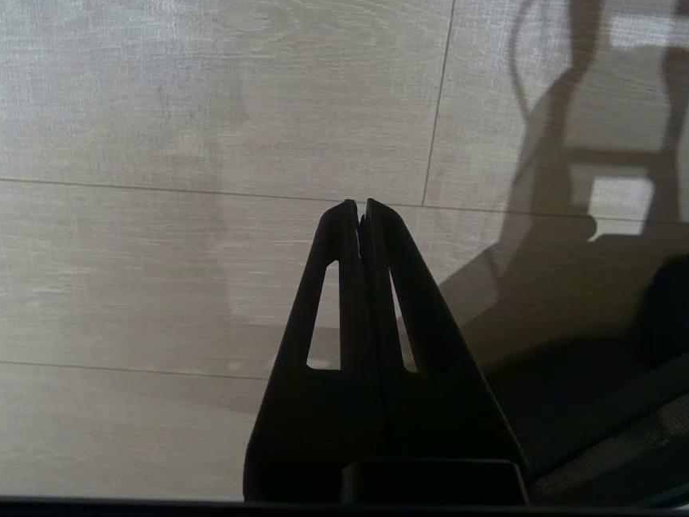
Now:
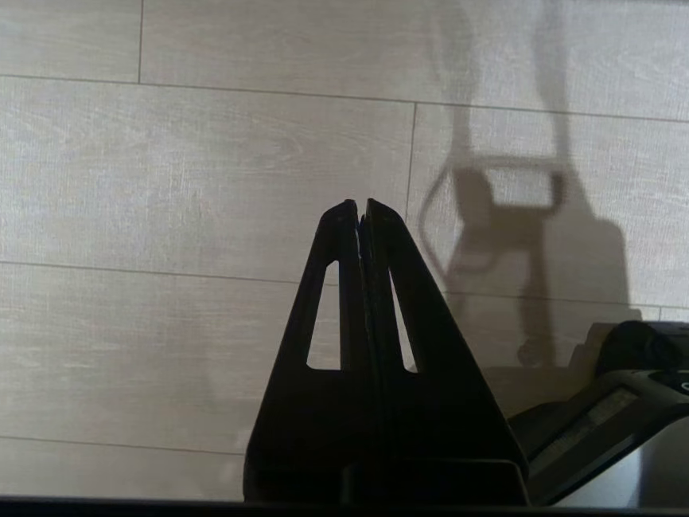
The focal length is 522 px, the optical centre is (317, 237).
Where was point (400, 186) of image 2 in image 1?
[431, 76]
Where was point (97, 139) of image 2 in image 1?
[18, 10]
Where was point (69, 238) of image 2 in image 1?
[7, 146]
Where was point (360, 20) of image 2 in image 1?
out of view
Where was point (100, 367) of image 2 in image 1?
[72, 292]
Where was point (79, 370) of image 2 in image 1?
[49, 295]
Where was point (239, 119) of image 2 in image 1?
out of view
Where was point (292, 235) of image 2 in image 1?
[289, 141]
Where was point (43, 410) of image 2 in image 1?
[16, 335]
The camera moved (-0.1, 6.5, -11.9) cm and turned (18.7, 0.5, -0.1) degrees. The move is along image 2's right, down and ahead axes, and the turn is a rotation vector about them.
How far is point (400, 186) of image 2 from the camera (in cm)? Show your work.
In image 1: (431, 76)
Lens distortion: small
Corrected for the turn = (431, 76) rotated by (-18.7, -0.5, 0.1) degrees = (421, 252)
Parallax in y = 252 - 186 = 66 px
Pixels from centre = 252 - 237 = 15 px
Depth = (focal length * move down - pixels from centre * move ahead) / parallax = (522 * 6.5 - 15 * (-11.9)) / 66 = (3393 - (-178.5)) / 66 = 3571.5 / 66 = 54.1 cm
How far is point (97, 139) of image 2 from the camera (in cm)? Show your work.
In image 1: (18, 10)
Lens distortion: small
Corrected for the turn = (18, 10) rotated by (-18.7, -0.5, 0.1) degrees = (36, 192)
Parallax in x = 36 - 97 = -61 px
Pixels from centre = 36 - 317 = -281 px
Depth = (focal length * move right - pixels from centre * move ahead) / parallax = (522 * (-0.1) - (-281) * (-11.9)) / (-61) = (-52.2 - 3343.9) / (-61) = -3396.1 / (-61) = 55.7 cm
